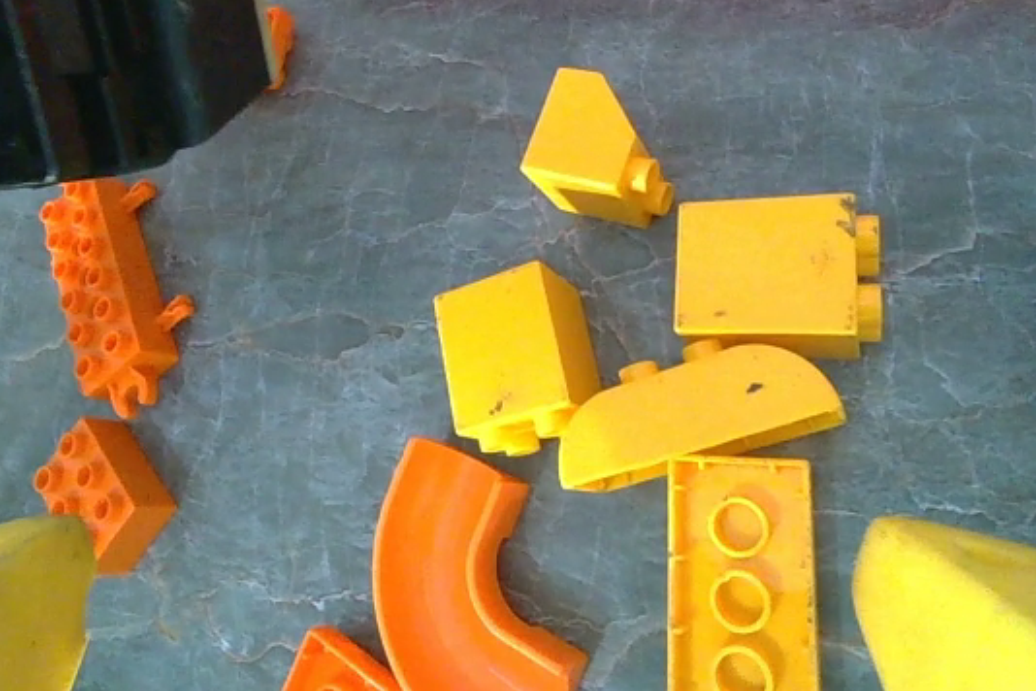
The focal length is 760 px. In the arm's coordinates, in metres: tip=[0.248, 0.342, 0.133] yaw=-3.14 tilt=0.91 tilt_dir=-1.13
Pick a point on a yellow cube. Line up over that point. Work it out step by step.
Yellow cube: pixel (769, 266)
Where the gripper would land: (683, 548)
Gap right in the picture ~ 0.029 m
Gap up in the picture ~ 0.059 m
Picture right, in the arm's axes = (cos(yaw), sin(yaw)) = (cos(-3.14), sin(-3.14)) = (-1.000, -0.002)
Picture up, in the arm's axes = (-sin(yaw), cos(yaw)) = (0.002, -1.000)
Move = gap right * picture right + gap up * picture up = 0.029 * (-1.000, -0.002) + 0.059 * (0.002, -1.000) = (-0.029, -0.059) m
Target = tip + move = (0.248, 0.342) + (-0.029, -0.059) = (0.219, 0.283) m
Length of the move = sqrt((-0.029)**2 + (-0.059)**2) = 0.066 m
Lined up before moving (within 0.02 m)? 0.066 >= 0.02, so no
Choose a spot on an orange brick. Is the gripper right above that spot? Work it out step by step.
Orange brick: pixel (101, 480)
Where the gripper would land: (683, 548)
Gap right in the picture ~ -0.198 m
Gap up in the picture ~ 0.020 m
Picture right, in the arm's axes = (cos(yaw), sin(yaw)) = (cos(-3.14), sin(-3.14)) = (-1.000, -0.002)
Picture up, in the arm's axes = (-sin(yaw), cos(yaw)) = (0.002, -1.000)
Move = gap right * picture right + gap up * picture up = -0.198 * (-1.000, -0.002) + 0.020 * (0.002, -1.000) = (0.198, -0.020) m
Target = tip + move = (0.248, 0.342) + (0.198, -0.020) = (0.446, 0.322) m
Length of the move = sqrt(0.198**2 + (-0.020)**2) = 0.199 m
Lined up (within 0.02 m)? 0.199 >= 0.02, so no
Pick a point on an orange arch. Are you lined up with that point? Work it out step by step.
Orange arch: pixel (485, 674)
Where the gripper would land: (683, 548)
Gap right in the picture ~ -0.053 m
Gap up in the picture ~ -0.031 m
Picture right, in the arm's axes = (cos(yaw), sin(yaw)) = (cos(-3.14), sin(-3.14)) = (-1.000, -0.002)
Picture up, in the arm's axes = (-sin(yaw), cos(yaw)) = (0.002, -1.000)
Move = gap right * picture right + gap up * picture up = -0.053 * (-1.000, -0.002) + (-0.031) * (0.002, -1.000) = (0.053, 0.031) m
Target = tip + move = (0.248, 0.342) + (0.053, 0.031) = (0.301, 0.373) m
Length of the move = sqrt(0.053**2 + 0.031**2) = 0.061 m
Lined up (within 0.02 m)? 0.061 >= 0.02, so no
